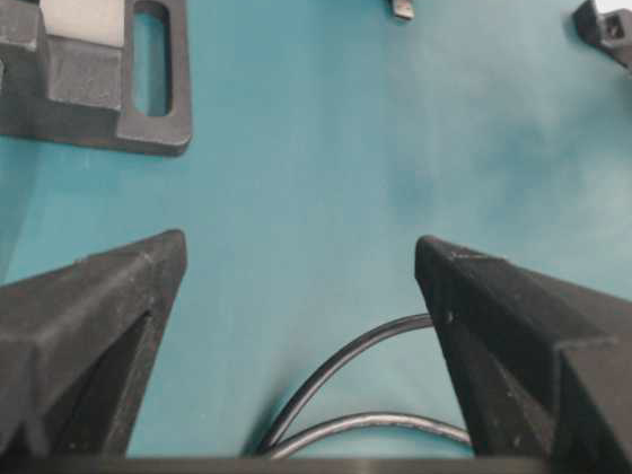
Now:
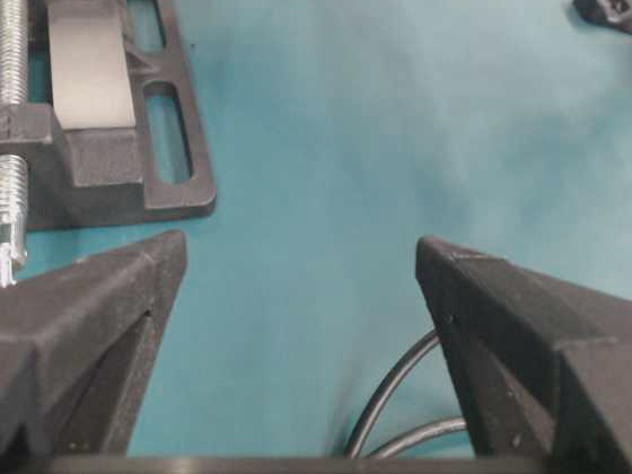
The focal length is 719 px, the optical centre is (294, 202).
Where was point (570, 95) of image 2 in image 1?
[551, 110]
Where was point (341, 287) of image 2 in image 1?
[297, 259]
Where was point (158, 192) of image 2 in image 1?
[132, 121]
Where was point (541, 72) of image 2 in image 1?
[528, 81]
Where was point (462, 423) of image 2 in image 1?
[389, 421]
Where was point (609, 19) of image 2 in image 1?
[602, 42]
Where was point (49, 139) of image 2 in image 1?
[33, 46]
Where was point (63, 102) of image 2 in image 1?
[50, 3]
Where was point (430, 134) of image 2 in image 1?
[412, 120]
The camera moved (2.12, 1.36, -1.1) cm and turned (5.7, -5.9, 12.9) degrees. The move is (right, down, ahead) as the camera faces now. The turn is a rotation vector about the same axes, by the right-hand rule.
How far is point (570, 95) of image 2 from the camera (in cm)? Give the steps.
Same point in image 1: (551, 110)
Lens distortion: small
Without the rotation = (551, 110) rotated by (-5.7, 5.9, -12.9) degrees = (613, 114)
Disparity in x = 613 − 570 = 43 px
Pixels from centre = 613 − 294 = 319 px
Depth = (focal length × move right − pixels from centre × move ahead) ÷ disparity = (719 × 2.12 − 319 × (-1.1)) ÷ 43 = (1524.28 − (-350.9)) ÷ 43 = 1875.18 ÷ 43 = 43.6 cm
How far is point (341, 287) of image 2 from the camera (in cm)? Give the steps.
Same point in image 1: (297, 259)
Lens distortion: small
Without the rotation = (297, 259) rotated by (-5.7, 5.9, -12.9) degrees = (392, 321)
Disparity in x = 392 − 341 = 51 px
Pixels from centre = 392 − 294 = 98 px
Depth = (focal length × move right − pixels from centre × move ahead) ÷ disparity = (719 × 2.12 − 98 × (-1.1)) ÷ 51 = (1524.28 − (-107.8)) ÷ 51 = 1632.08 ÷ 51 = 32.0 cm
